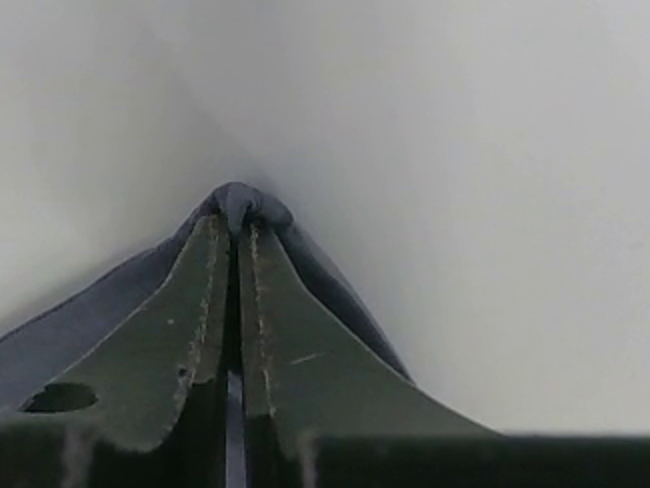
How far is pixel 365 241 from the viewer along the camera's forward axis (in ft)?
0.511

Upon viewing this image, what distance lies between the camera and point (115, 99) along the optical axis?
15.3 centimetres

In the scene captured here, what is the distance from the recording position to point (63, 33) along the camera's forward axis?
150 millimetres

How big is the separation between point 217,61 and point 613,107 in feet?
0.237

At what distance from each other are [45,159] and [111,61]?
0.083 feet

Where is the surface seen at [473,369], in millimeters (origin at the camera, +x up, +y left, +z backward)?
(-25, -29, -160)

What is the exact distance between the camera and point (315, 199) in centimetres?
15.5

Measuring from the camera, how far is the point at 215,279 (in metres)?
0.118

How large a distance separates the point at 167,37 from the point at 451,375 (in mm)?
87

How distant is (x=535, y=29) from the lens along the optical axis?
0.467ft

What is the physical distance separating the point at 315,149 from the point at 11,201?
0.217 feet

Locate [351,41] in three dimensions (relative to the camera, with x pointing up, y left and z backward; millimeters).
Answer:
(37, -5, -146)

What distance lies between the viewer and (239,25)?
0.147 meters

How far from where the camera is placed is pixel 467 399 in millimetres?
162

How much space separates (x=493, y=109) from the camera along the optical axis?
147 millimetres

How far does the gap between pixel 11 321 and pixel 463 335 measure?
0.320ft

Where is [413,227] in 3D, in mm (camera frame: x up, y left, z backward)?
(3, -17, -154)
